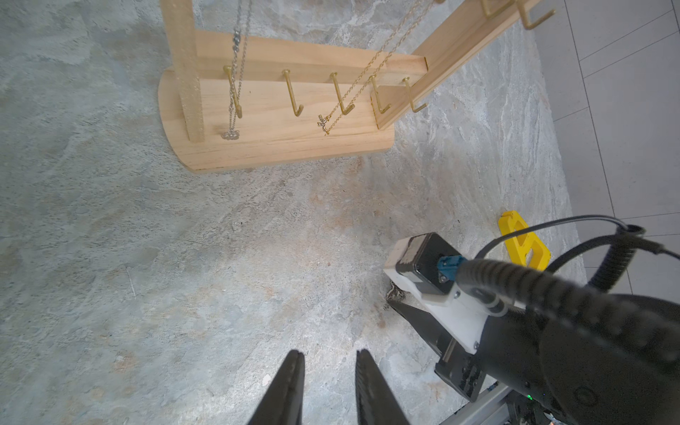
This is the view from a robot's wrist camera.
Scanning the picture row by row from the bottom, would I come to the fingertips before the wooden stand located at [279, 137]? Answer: yes
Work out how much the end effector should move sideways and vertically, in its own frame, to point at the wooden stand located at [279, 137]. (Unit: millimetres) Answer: left: 51, up: 52
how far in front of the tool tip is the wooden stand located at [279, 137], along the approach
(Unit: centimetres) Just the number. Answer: 18.7
